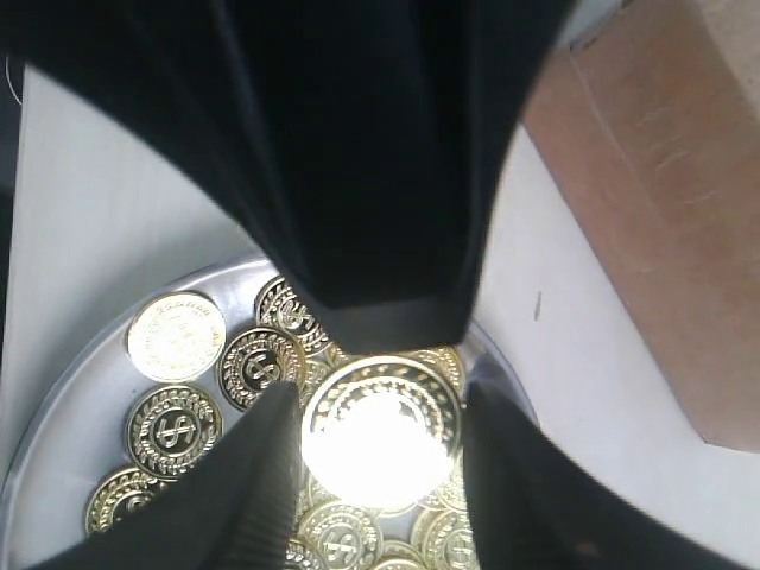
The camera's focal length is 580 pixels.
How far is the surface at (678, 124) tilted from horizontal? 87°
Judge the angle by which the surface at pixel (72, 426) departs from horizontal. 25°
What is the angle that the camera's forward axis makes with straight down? 17°
